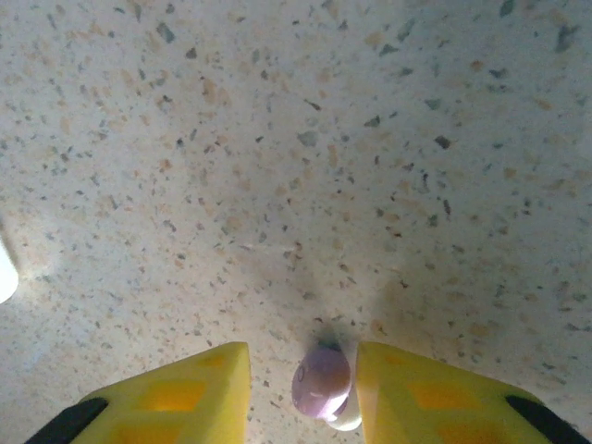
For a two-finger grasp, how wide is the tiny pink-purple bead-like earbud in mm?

The estimated width of the tiny pink-purple bead-like earbud is 15 mm.

